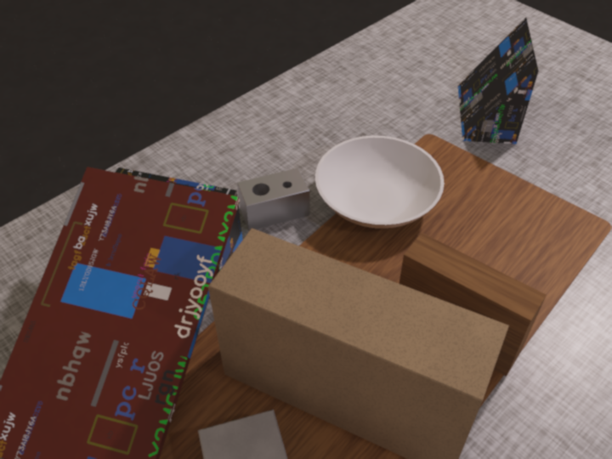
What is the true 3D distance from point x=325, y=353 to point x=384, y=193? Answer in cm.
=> ~28 cm.
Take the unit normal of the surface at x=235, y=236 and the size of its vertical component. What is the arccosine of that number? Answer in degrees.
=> ~90 deg.
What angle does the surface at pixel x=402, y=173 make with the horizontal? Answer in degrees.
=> ~35 deg.
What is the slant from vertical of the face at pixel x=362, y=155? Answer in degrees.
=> ~40 deg.
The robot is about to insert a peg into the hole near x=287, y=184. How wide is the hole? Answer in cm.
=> ~1 cm.
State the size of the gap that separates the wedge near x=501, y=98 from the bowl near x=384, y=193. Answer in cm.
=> ~9 cm.
